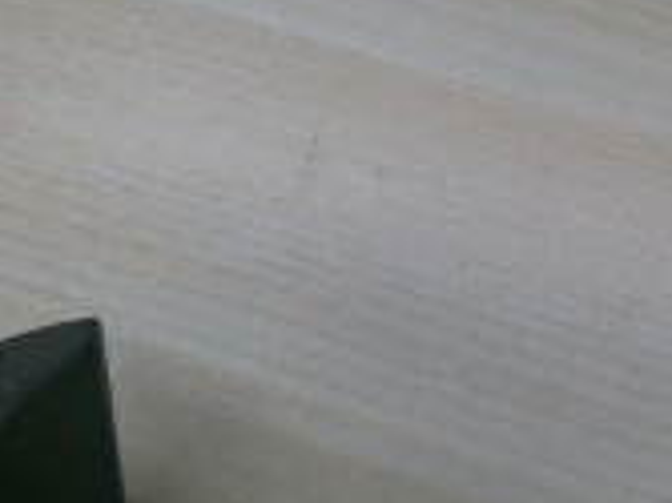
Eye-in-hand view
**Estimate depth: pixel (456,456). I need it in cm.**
Roughly 9.5 cm from the viewpoint.

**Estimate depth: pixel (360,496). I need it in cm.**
Roughly 9.4 cm from the viewpoint.

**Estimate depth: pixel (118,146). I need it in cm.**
Roughly 12.2 cm from the viewpoint.

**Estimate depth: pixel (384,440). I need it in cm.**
Roughly 9.7 cm from the viewpoint.

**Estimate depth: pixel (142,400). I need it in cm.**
Roughly 10.3 cm from the viewpoint.

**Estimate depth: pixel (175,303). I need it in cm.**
Roughly 10.9 cm from the viewpoint.

